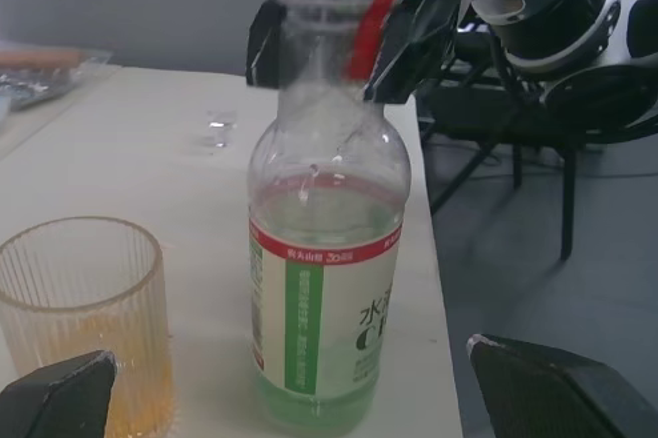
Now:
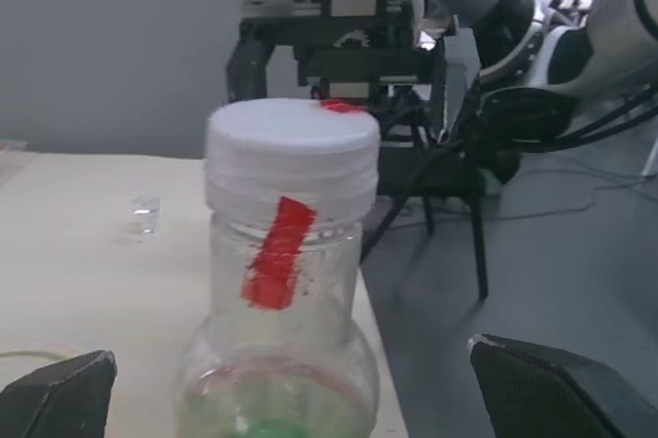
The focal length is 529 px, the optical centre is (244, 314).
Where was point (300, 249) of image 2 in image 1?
moved
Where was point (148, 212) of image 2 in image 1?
[222, 125]
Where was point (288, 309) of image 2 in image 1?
moved
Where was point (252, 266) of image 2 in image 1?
moved
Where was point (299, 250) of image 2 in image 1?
moved
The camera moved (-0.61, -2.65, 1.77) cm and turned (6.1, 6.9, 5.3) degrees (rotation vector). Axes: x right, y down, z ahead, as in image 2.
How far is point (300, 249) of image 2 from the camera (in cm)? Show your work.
Match in image 1: it moved, so can't triangulate
Estimated depth ≈ 11.4 cm
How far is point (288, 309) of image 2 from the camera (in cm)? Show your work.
Match in image 1: it moved, so can't triangulate
Estimated depth ≈ 12.6 cm
